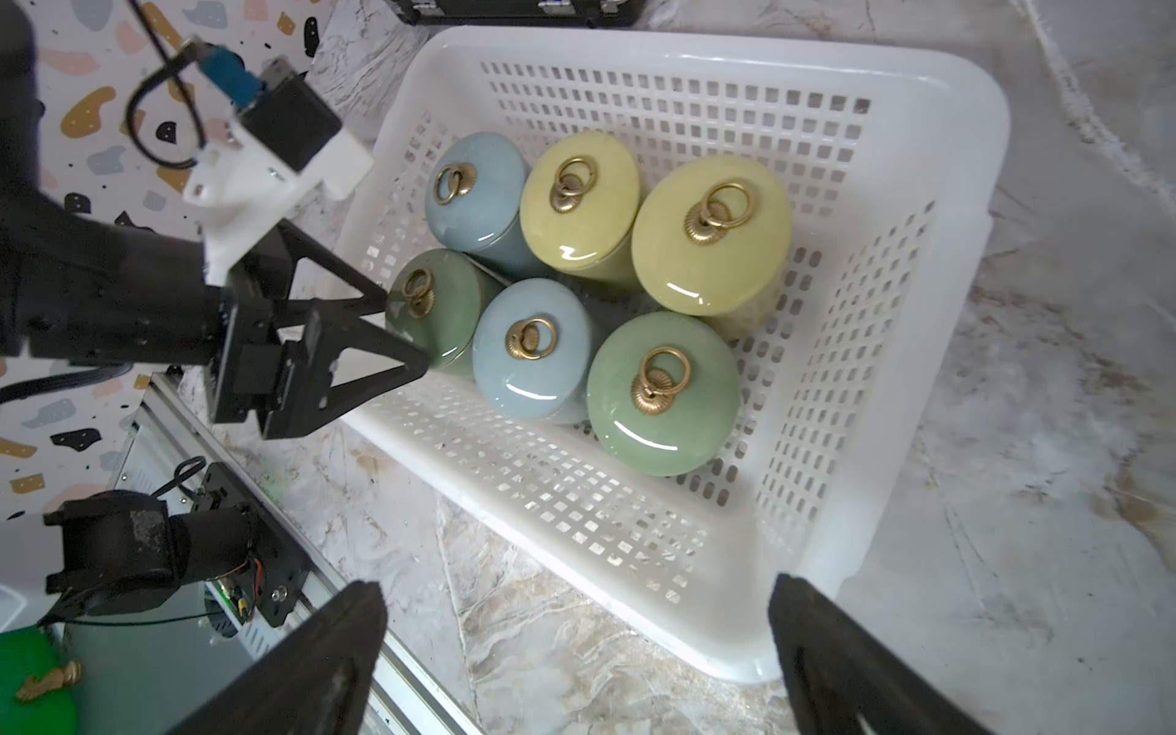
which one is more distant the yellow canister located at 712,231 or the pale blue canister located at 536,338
The pale blue canister.
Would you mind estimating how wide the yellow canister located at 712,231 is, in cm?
About 7.8 cm.
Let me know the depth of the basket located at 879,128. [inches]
About 7.8 in.
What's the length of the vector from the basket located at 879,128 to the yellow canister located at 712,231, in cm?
About 9.2 cm.
